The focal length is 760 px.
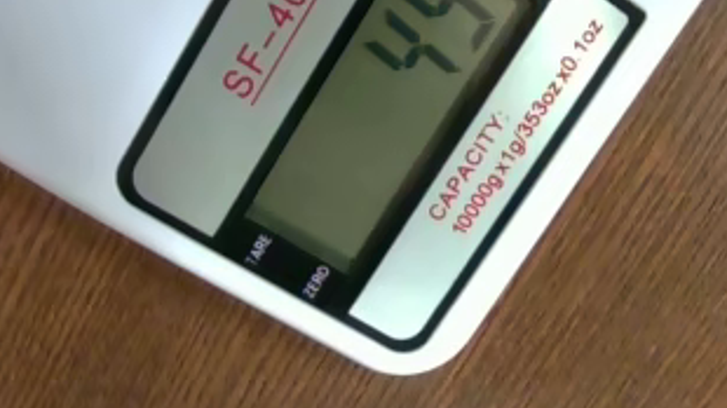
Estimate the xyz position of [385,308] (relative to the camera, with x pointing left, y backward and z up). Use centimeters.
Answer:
(-0.4, -12.7, -1.7)

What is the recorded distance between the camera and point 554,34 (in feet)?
0.390

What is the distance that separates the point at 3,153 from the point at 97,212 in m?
0.016

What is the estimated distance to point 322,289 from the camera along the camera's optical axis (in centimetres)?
12.7

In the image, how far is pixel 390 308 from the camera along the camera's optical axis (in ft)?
0.417

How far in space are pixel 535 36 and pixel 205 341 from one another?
0.272ft

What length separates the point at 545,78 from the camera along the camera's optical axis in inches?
4.73

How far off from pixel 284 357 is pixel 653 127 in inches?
3.21

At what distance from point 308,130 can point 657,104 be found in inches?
2.49

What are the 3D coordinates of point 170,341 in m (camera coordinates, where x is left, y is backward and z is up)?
(0.036, -0.150, -0.026)

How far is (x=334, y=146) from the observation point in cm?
12.2

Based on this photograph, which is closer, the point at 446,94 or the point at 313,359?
the point at 446,94

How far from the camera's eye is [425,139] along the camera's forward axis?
0.122 metres

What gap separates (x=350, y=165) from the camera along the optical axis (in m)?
0.123

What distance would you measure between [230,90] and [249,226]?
0.021 m

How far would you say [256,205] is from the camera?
12.4 cm

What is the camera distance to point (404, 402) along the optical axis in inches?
5.77

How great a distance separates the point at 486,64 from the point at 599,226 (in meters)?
0.040

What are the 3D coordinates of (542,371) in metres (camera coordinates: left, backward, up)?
(-0.035, -0.143, -0.033)

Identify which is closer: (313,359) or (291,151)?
(291,151)
